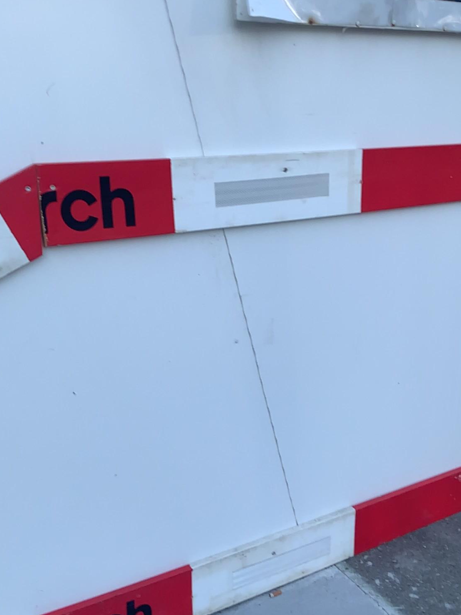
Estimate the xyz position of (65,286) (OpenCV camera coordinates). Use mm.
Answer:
(-317, -40, 1286)

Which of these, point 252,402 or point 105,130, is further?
point 252,402

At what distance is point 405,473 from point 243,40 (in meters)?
1.25

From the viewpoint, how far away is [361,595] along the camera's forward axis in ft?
5.53

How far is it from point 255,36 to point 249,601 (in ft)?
4.36

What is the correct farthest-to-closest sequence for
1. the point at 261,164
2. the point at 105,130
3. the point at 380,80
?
the point at 380,80 > the point at 261,164 > the point at 105,130

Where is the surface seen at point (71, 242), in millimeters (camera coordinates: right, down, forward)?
(-297, -121, 1255)

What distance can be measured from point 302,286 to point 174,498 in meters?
0.57

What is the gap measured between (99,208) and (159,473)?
0.61 meters

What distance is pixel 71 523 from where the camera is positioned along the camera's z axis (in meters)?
1.40

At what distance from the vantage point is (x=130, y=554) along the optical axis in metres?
1.50

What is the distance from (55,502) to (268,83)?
978 mm

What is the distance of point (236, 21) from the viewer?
1.32 metres

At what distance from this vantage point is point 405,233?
1.67m

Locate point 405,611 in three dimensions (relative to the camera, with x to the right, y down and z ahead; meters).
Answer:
(0.44, 0.76, 1.64)

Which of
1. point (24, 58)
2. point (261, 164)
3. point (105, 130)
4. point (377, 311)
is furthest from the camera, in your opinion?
point (377, 311)

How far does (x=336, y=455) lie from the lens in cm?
173

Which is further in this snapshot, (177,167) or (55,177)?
(177,167)

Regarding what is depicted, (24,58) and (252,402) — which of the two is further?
(252,402)

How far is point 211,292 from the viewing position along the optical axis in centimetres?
144

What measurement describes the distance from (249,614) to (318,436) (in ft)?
1.54

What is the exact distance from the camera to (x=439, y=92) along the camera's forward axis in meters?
1.64

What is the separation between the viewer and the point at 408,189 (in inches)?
64.5
